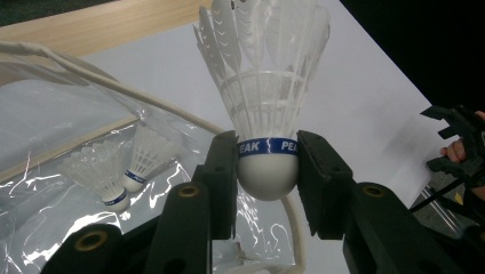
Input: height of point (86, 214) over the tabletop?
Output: Around 0.0 centimetres
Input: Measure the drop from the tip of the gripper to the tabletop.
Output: Around 24.7 centimetres
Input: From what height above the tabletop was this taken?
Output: Around 34.7 centimetres
